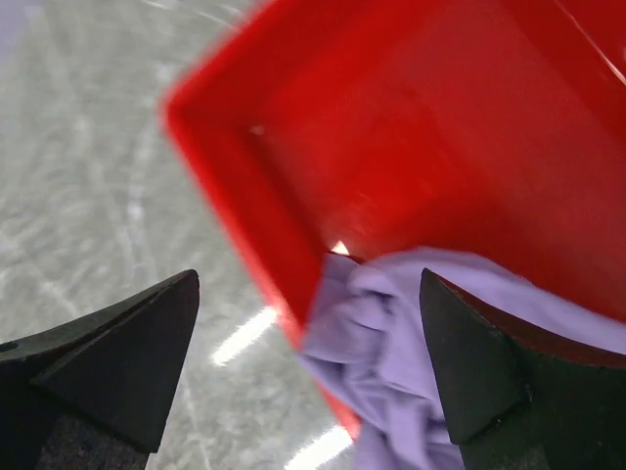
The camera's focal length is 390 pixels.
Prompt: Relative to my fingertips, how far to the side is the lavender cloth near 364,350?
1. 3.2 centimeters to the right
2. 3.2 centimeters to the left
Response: 1

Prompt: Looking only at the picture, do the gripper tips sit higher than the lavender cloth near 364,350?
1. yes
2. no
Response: 1

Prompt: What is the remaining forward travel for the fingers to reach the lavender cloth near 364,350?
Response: 1.6 centimeters

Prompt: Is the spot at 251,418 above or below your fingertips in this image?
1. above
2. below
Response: 2

